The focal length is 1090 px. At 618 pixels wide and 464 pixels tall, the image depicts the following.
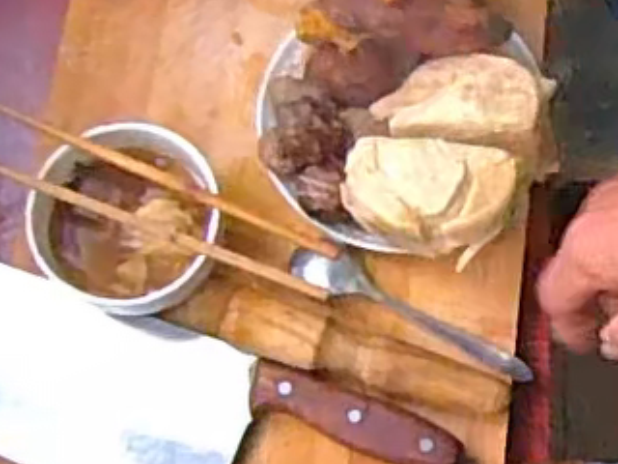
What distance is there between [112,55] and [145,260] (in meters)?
0.150

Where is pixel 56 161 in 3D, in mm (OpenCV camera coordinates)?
(-141, -39, 632)

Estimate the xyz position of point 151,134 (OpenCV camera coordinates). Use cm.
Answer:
(-8.9, -5.5, 63.5)

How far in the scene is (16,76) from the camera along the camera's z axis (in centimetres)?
76.3

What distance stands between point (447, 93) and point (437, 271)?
10.4 centimetres

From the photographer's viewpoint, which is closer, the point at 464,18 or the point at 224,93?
the point at 464,18

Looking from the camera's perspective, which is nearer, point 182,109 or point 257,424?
point 257,424

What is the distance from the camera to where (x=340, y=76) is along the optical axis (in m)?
0.636

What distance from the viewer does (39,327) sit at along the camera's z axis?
2.150ft

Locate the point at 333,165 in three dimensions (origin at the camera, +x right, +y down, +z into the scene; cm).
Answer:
(1.4, -3.7, 61.5)

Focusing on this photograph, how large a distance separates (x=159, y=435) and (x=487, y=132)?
9.90 inches

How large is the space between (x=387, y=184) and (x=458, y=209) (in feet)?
0.135

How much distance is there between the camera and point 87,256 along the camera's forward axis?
0.634m

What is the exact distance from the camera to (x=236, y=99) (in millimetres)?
694

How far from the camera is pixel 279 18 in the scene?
2.313ft

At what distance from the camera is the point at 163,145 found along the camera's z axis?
633mm

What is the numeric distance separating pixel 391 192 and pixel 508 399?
13.4 centimetres

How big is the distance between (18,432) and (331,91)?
0.266 m

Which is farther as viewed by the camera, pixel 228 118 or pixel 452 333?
pixel 228 118

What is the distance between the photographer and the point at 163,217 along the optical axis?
0.624 meters

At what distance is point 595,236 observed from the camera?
472 mm
